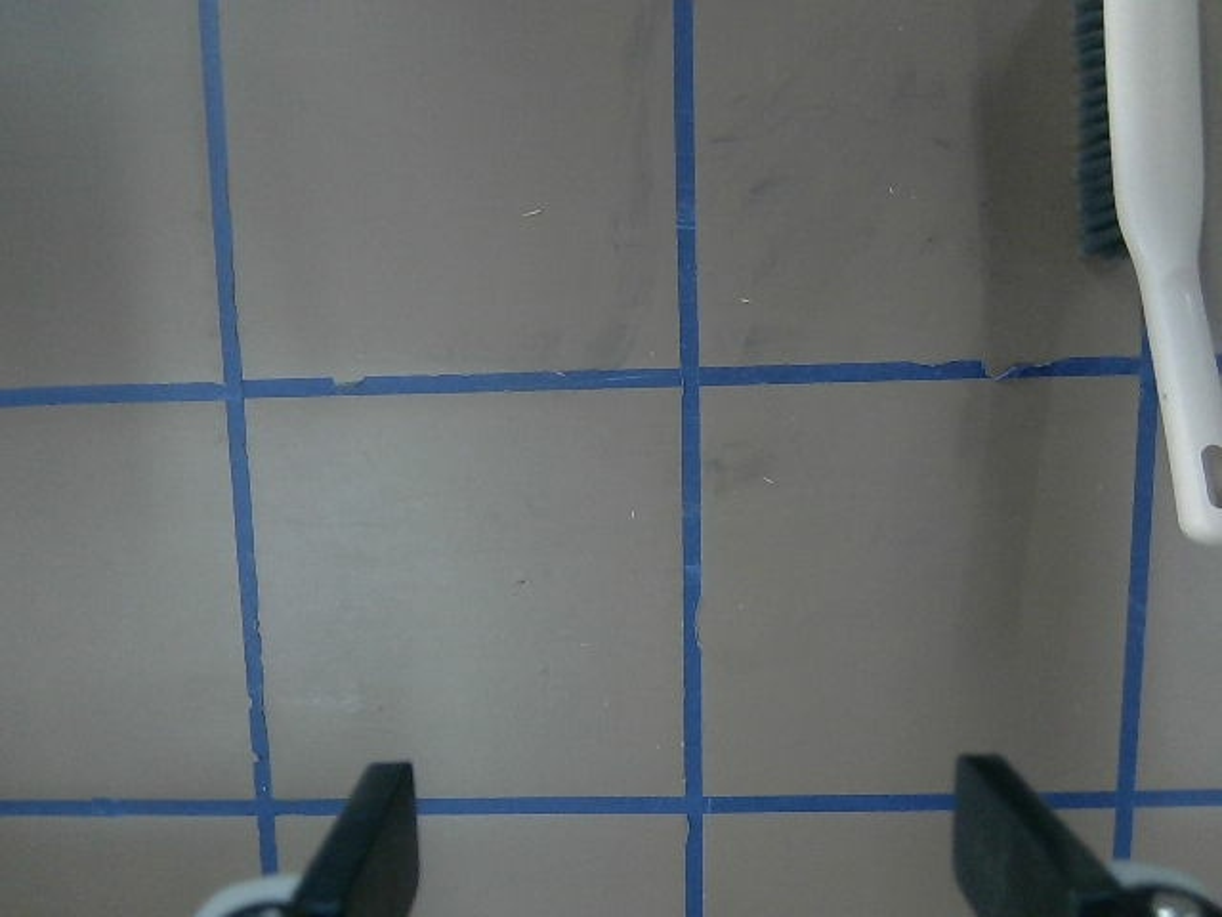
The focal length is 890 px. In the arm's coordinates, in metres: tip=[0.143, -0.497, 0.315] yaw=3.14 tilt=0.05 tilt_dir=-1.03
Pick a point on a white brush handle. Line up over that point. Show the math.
White brush handle: pixel (1152, 37)
Where the gripper would land: (659, 534)
Gap right in the picture ≈ 0.218 m
Gap up in the picture ≈ 0.224 m
Picture right, in the arm's axes = (cos(yaw), sin(yaw)) = (cos(3.14), sin(3.14)) = (-1.000, 0.002)
Picture up, in the arm's axes = (-sin(yaw), cos(yaw)) = (-0.002, -1.000)
Move = gap right × picture right + gap up × picture up = 0.218 × (-1.000, 0.002) + 0.224 × (-0.002, -1.000) = (-0.218, -0.224) m
Target = tip + move = (0.143, -0.497) + (-0.218, -0.224) = (-0.075, -0.721) m
Length of the move = √((-0.218)² + (-0.224)²) = 0.313 m
Lined up to begin with (within 0.02 m)? 0.313 ≥ 0.02, so no
